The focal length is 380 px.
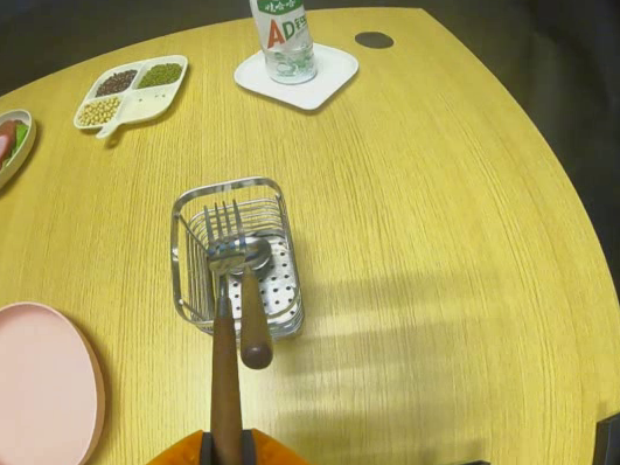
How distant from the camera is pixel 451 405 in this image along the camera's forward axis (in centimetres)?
25.5

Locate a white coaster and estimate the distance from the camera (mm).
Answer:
(327, 71), 454 mm

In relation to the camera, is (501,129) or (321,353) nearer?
(321,353)

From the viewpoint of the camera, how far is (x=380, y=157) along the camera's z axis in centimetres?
38.4

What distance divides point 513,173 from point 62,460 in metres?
0.551

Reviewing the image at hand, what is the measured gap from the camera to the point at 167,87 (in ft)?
1.532

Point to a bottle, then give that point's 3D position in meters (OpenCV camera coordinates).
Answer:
(279, 19), at (-0.017, -0.268, 0.357)

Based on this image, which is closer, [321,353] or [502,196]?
[321,353]

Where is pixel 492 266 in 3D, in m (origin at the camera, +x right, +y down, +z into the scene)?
(0.164, 0.028, 0.314)

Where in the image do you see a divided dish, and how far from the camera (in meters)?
(131,92), 0.471 meters

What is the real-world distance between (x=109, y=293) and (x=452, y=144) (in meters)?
0.396

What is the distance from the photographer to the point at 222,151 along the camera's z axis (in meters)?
0.408

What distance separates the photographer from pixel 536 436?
23.2 cm

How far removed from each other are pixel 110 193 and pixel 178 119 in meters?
0.140

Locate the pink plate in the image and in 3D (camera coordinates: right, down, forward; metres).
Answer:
[30, 393], at (-0.267, 0.175, 0.268)

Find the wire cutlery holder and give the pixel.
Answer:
(238, 251)

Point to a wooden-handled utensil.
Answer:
(227, 400)

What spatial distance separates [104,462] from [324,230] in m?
0.311

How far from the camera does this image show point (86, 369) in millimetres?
277

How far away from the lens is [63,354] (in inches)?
11.29

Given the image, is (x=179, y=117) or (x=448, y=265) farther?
(x=179, y=117)

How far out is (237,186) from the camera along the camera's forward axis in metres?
0.253

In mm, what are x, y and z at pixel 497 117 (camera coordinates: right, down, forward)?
(234, -165, 408)
